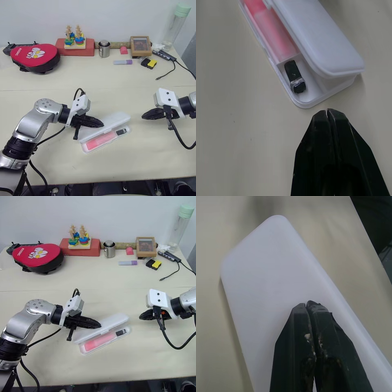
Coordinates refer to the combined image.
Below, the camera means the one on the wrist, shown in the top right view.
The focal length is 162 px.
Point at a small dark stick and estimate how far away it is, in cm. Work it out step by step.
Location: (295, 76)
Endpoints: (290, 61), (300, 92)
Size in pixels = √((300 - 290)² + (92 - 61)²) = 33 px
True size ≈ 4.0 cm
Depth = focal length · true size / size in pixels = 162 · 4.0 / 33 = 19.6 cm
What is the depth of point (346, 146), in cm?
6.3
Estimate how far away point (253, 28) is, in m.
0.22
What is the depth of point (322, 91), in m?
0.20
